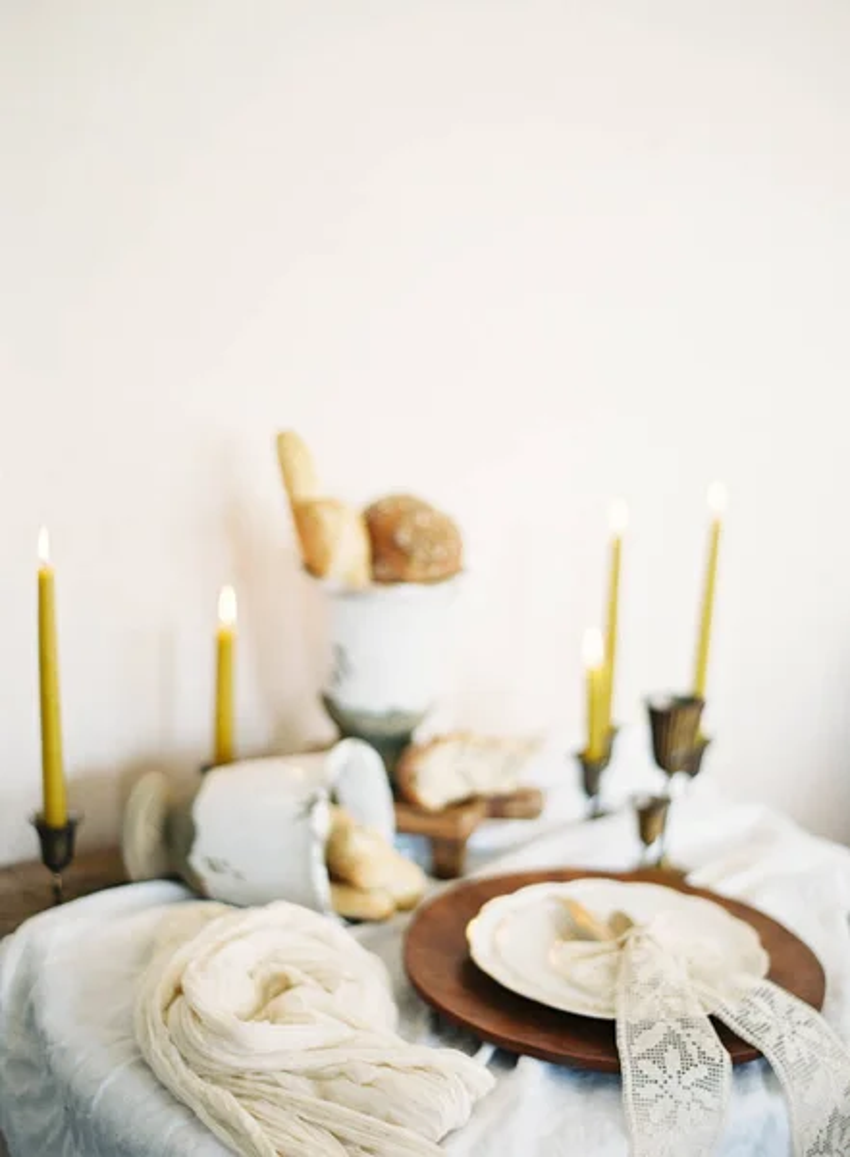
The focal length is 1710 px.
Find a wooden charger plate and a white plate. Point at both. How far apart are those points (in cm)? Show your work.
Wooden charger plate: at (548, 1024), depth ≈ 126.5 cm
White plate: at (590, 967), depth ≈ 130.7 cm
Gap across the image ≈ 4.9 cm
Depth gap = 130.7 - 126.5 = 4.2 cm
Straight-line distance = √(gap across the image² + depth gap²) = √(4.9² + 4.2²) = 6.5 cm
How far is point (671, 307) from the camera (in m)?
1.990
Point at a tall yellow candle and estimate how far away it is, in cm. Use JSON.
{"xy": [51, 693], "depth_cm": 143.5}
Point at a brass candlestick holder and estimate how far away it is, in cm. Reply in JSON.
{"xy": [677, 739], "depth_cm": 163.4}
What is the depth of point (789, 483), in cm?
212.1
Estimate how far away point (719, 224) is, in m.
2.003
